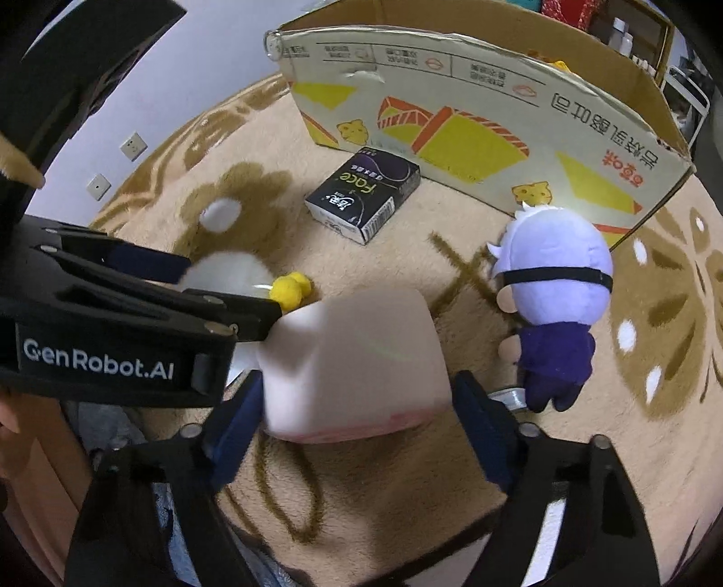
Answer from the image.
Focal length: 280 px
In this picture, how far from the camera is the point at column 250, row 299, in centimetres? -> The point at column 250, row 299 sits about 10.5 centimeters away.
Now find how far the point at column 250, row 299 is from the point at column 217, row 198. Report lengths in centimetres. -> Roughly 15.1 centimeters in a straight line.
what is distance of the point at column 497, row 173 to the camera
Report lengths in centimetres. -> 13.8 centimeters or so.
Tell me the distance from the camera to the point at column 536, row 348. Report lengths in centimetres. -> The depth is 11.3 centimeters.
